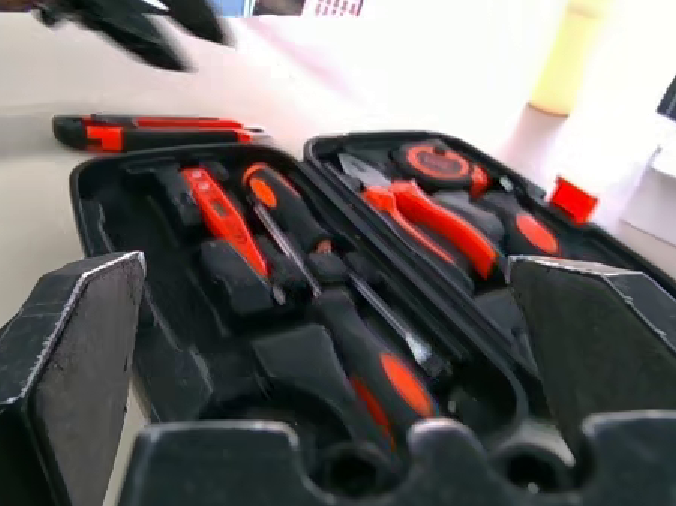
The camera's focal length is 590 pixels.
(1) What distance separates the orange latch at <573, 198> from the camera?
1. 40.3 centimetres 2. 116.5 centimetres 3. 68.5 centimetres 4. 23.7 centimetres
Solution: 1
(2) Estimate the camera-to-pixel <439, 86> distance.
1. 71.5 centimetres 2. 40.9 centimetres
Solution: 1
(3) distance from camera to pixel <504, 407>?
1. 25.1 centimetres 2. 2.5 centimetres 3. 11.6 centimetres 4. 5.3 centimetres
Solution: 1
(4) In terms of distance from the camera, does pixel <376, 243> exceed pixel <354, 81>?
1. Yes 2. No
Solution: 2
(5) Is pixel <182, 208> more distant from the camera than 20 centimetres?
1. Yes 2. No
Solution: 1
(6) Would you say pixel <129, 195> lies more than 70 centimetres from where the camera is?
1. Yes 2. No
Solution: 2
